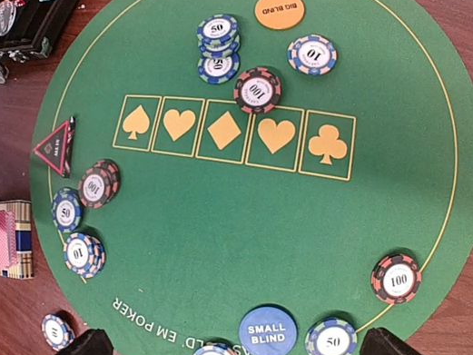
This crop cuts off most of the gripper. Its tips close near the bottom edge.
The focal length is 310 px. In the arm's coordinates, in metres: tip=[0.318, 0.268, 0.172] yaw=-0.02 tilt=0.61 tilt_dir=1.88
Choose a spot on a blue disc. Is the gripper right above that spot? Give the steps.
Blue disc: at (267, 331)
Where the gripper would land: (278, 284)
Error right in the image ≈ -0.009 m
Error up in the image ≈ -0.040 m
Image right, in the arm's axes = (cos(yaw), sin(yaw)) = (cos(-0.02), sin(-0.02)) = (1.000, -0.020)
Image up, in the arm's axes = (-sin(yaw), cos(yaw)) = (0.020, 1.000)
Move = error right × image right + error up × image up = -0.009 × (1.000, -0.020) + (-0.040) × (0.020, 1.000) = (-0.010, -0.040) m
Goal = tip + move = (0.318, 0.268) + (-0.010, -0.040) = (0.308, 0.228) m
Length of the move = √((-0.010)² + (-0.040)²) = 0.041 m
Lined up (within 0.02 m)? 0.041 ≥ 0.02, so no
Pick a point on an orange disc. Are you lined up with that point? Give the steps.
Orange disc: at (280, 10)
Where the gripper would land: (278, 284)
Error right in the image ≈ 0.017 m
Error up in the image ≈ 0.255 m
Image right, in the arm's axes = (cos(yaw), sin(yaw)) = (cos(-0.02), sin(-0.02)) = (1.000, -0.020)
Image up, in the arm's axes = (-sin(yaw), cos(yaw)) = (0.020, 1.000)
Move = error right × image right + error up × image up = 0.017 × (1.000, -0.020) + 0.255 × (0.020, 1.000) = (0.022, 0.255) m
Goal = tip + move = (0.318, 0.268) + (0.022, 0.255) = (0.340, 0.523) m
Length of the move = √(0.022² + 0.255²) = 0.256 m
Lined up (within 0.02 m)? 0.256 ≥ 0.02, so no
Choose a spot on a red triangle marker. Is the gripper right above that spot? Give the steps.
Red triangle marker: at (54, 145)
Where the gripper would land: (278, 284)
Error right in the image ≈ -0.232 m
Error up in the image ≈ 0.135 m
Image right, in the arm's axes = (cos(yaw), sin(yaw)) = (cos(-0.02), sin(-0.02)) = (1.000, -0.020)
Image up, in the arm's axes = (-sin(yaw), cos(yaw)) = (0.020, 1.000)
Move = error right × image right + error up × image up = -0.232 × (1.000, -0.020) + 0.135 × (0.020, 1.000) = (-0.229, 0.140) m
Goal = tip + move = (0.318, 0.268) + (-0.229, 0.140) = (0.089, 0.408) m
Length of the move = √((-0.229)² + 0.140²) = 0.268 m
Lined up (within 0.02 m)? 0.268 ≥ 0.02, so no
